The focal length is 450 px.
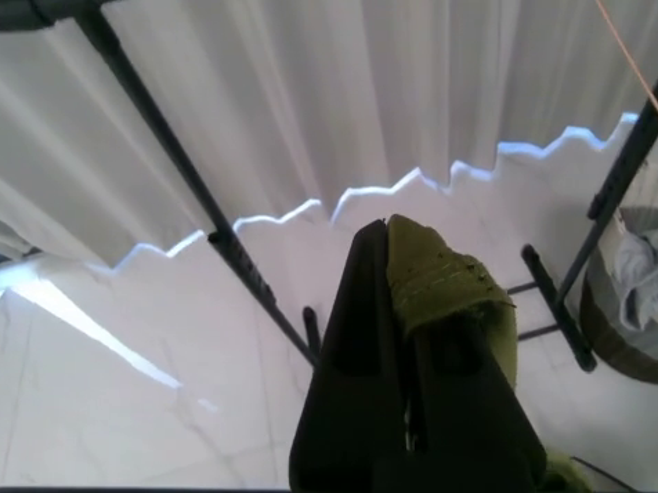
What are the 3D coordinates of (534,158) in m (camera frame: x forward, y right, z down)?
(1.574, 0.741, -0.319)

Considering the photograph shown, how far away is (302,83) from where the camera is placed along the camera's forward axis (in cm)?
119.4

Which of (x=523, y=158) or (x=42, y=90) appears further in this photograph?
(x=523, y=158)

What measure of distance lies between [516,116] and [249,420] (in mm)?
1272

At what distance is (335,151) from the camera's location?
1.441 m

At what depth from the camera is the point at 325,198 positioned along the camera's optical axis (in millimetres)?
1539

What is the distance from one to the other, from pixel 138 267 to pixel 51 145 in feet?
1.731

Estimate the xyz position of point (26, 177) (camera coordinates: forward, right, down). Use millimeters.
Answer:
(1292, -846, -195)

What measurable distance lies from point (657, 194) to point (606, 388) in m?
0.520

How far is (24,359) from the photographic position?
1.520 metres

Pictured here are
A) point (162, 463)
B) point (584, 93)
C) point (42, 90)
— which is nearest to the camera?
point (42, 90)

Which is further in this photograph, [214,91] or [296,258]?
[296,258]

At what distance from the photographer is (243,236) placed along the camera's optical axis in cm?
162.0

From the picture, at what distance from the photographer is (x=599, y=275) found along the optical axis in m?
1.053

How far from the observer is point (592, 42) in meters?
1.262

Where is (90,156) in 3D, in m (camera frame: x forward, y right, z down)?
(1.275, -0.661, -0.251)

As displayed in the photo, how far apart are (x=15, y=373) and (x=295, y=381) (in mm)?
940

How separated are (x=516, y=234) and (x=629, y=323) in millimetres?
600

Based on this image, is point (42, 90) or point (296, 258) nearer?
point (42, 90)

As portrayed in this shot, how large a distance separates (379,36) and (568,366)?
3.324 ft

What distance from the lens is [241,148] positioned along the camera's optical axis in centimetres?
134.2

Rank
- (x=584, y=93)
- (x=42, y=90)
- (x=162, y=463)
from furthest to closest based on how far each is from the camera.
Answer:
(x=584, y=93) > (x=162, y=463) > (x=42, y=90)

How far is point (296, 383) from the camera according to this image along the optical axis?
1312 millimetres
